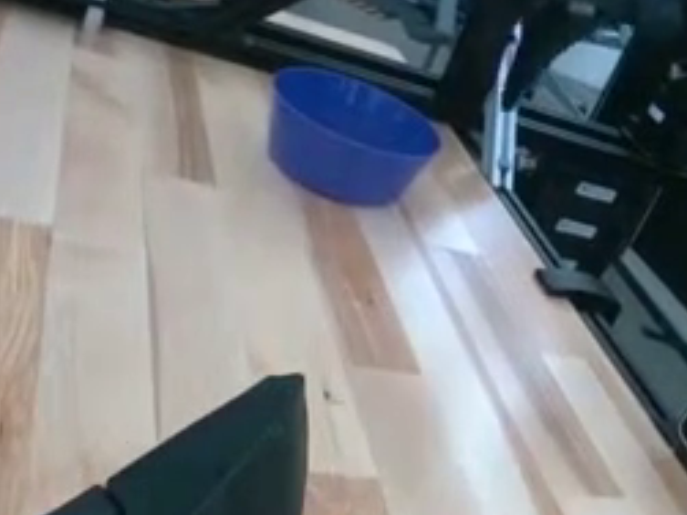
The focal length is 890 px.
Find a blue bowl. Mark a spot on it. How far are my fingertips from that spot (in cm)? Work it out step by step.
Where the fingertips would meet: at (520, 419), depth: about 11.0 cm
Blue bowl: at (357, 168), depth: about 56.0 cm
Ahead = object depth - fingertip depth = 56.0 - 11.0 = 45.0 cm
Right of the fingertips: about -6.1 cm
Down from the fingertips: about -7.9 cm
Straight-line distance = sqrt(ahead^2 + right^2 + down^2) = sqrt(45.0^2 + (-6.1)^2 + (-7.9)^2) = 46.1 cm
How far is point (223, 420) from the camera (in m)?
0.09
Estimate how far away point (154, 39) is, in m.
0.68
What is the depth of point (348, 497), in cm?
35.2
